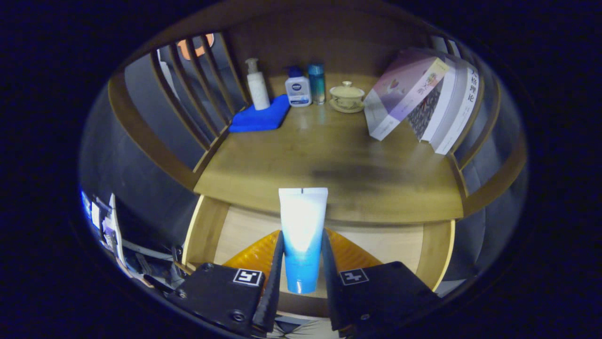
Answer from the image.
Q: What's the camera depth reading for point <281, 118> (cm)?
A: approximately 33.4 cm
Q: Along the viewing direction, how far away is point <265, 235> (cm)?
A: approximately 29.6 cm
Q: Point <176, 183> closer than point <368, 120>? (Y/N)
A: N
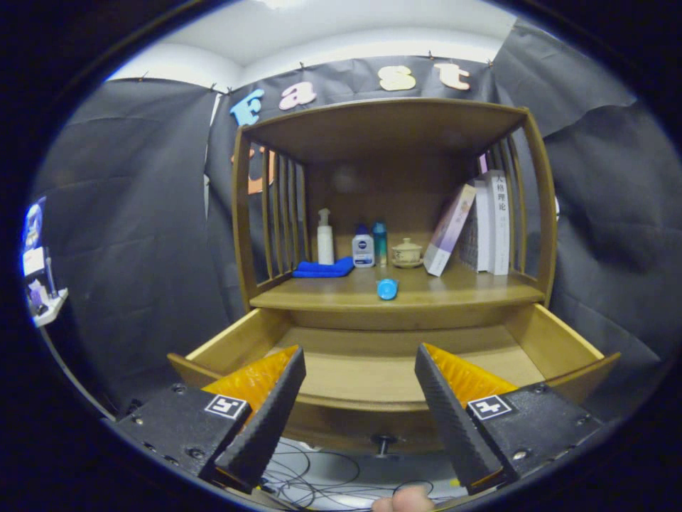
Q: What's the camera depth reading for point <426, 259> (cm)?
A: approximately 56.0 cm
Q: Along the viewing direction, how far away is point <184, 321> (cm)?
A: approximately 93.1 cm
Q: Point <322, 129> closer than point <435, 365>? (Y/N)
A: N
